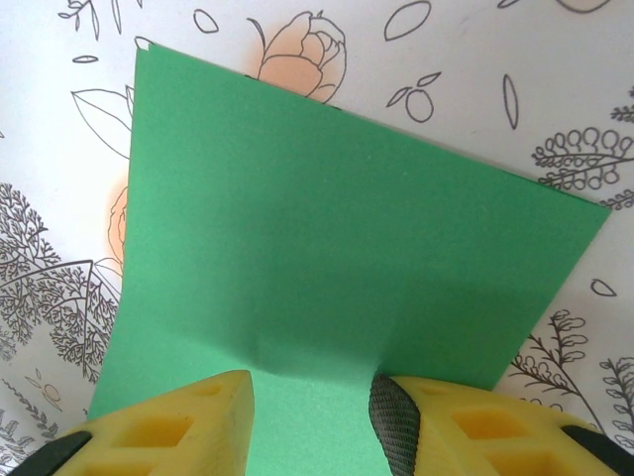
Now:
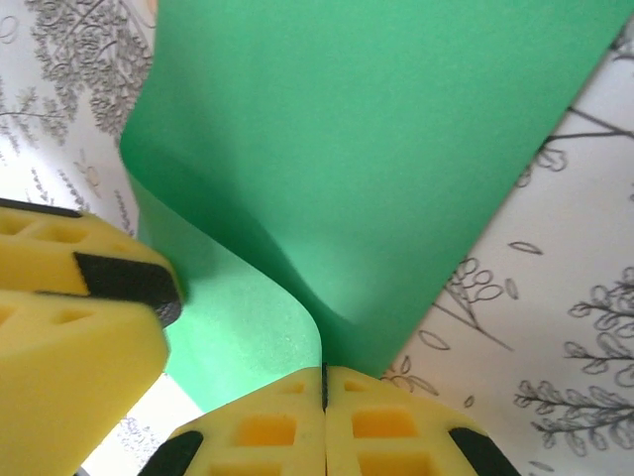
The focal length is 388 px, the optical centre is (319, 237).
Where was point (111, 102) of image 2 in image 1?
[78, 341]
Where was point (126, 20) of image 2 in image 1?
[97, 286]
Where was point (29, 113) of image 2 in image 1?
out of view
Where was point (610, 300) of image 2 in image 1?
out of view
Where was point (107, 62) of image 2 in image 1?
[73, 311]
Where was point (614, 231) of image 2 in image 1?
out of view
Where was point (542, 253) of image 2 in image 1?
out of view
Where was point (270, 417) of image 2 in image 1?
moved
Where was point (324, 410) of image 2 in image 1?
on the gripper
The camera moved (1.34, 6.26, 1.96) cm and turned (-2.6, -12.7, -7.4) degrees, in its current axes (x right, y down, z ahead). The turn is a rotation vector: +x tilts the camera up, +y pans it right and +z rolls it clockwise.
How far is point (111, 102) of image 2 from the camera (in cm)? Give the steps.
In image 1: (78, 341)
Lens distortion: small
Corrected for the turn = (78, 341) rotated by (2.6, 12.7, 7.4) degrees = (177, 290)
Shift in y = 290 − 102 = 188 px
Pixels from centre = 290 − 237 = 53 px
Depth = (focal length × move down − pixels from centre × move ahead) / shift = (388 × 6.26 − 53 × 1.96) / 188 = (2428.88 − 103.88) / 188 = 2325 / 188 = 12.4 cm
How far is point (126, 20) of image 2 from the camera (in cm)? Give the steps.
In image 1: (97, 286)
Lens distortion: small
Corrected for the turn = (97, 286) rotated by (2.6, 12.7, 7.4) degrees = (197, 244)
Shift in y = 244 − 20 = 224 px
Pixels from centre = 244 − 237 = 7 px
Depth = (focal length × move down − pixels from centre × move ahead) / shift = (388 × 6.26 − 7 × 1.96) / 224 = (2428.88 − 13.72) / 224 = 2415.16 / 224 = 10.8 cm
